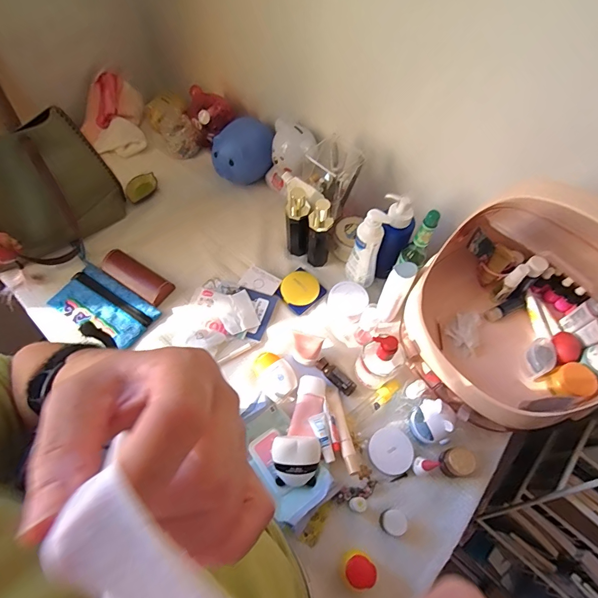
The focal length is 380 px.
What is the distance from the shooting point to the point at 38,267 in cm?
78.5

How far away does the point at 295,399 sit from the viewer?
676mm

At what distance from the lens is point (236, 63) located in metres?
1.266

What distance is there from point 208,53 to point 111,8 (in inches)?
12.44

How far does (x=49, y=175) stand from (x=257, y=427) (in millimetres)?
583

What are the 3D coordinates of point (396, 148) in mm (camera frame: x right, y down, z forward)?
(195, -301, 747)

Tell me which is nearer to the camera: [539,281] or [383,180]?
[539,281]

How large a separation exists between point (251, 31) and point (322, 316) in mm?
1060

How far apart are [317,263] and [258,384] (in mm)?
288

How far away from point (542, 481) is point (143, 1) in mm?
1517

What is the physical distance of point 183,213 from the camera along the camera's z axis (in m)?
0.897

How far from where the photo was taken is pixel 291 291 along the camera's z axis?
2.536 feet

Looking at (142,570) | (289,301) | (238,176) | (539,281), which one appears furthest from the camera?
(238,176)

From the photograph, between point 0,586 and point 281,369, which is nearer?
point 0,586

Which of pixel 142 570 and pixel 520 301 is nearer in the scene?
pixel 142 570

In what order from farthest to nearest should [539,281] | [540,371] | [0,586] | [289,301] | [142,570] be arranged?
[289,301]
[539,281]
[540,371]
[0,586]
[142,570]

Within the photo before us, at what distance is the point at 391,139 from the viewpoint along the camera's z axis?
745mm

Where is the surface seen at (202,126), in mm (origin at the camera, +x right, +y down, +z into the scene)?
(-234, -420, 914)

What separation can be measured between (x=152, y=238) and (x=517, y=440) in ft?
2.723

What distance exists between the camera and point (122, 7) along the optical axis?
97.4 centimetres

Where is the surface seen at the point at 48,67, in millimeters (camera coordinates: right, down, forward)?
(-643, -594, 959)

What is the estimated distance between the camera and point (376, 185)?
79.7 cm

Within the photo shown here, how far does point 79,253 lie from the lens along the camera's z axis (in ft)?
2.638
